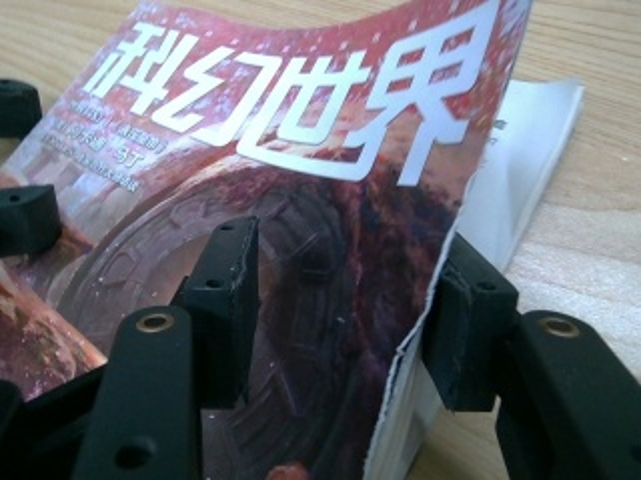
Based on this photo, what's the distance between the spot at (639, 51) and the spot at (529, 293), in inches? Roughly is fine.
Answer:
3 inches.
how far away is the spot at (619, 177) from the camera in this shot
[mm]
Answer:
123 millimetres.
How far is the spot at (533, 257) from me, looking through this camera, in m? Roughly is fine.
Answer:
0.12 metres.
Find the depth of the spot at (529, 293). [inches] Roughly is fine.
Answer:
5 inches.
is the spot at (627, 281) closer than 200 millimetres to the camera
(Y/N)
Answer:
Y.
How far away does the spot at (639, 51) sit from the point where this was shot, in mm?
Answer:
136 millimetres.
